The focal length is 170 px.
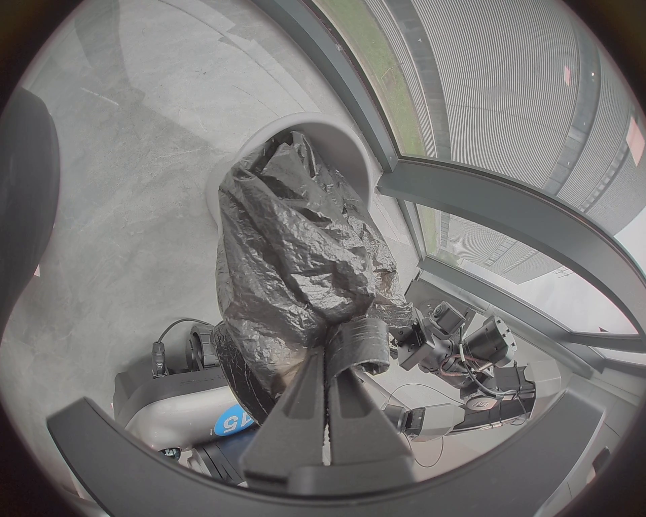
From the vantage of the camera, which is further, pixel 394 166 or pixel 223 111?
pixel 394 166

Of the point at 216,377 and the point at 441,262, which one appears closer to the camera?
the point at 216,377

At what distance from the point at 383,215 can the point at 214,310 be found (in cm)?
75.5

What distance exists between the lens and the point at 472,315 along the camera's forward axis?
1.393 meters

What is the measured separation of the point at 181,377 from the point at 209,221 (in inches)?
11.94

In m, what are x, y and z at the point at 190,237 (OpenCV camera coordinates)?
(-0.270, -0.044, 0.301)

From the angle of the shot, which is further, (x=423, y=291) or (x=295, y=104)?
(x=423, y=291)

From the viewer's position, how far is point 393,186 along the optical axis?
606 mm

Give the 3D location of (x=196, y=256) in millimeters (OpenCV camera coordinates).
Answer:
(-271, -6, 323)

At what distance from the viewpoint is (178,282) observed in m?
0.314

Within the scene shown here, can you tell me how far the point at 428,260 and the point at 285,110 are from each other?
180.5 cm

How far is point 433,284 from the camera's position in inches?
67.36

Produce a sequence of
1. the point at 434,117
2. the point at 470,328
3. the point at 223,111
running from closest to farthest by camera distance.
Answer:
1. the point at 223,111
2. the point at 434,117
3. the point at 470,328

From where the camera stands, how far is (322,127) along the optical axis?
0.157 m

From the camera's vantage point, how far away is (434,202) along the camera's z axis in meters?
0.527

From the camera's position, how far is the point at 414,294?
1794 mm

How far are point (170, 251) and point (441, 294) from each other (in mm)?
2115

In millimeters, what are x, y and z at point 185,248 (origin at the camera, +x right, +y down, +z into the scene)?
(-283, -21, 302)

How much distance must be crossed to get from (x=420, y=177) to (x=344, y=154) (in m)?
0.503

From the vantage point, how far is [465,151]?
0.403 metres

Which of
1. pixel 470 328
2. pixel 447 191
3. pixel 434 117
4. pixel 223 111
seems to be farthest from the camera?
pixel 470 328

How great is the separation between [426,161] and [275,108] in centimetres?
54.8

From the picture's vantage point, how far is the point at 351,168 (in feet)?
0.752
